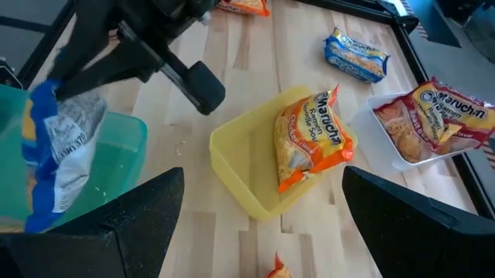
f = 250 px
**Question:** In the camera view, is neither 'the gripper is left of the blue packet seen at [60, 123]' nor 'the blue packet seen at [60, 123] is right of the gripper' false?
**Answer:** no

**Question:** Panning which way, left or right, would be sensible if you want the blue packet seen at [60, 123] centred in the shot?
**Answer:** left

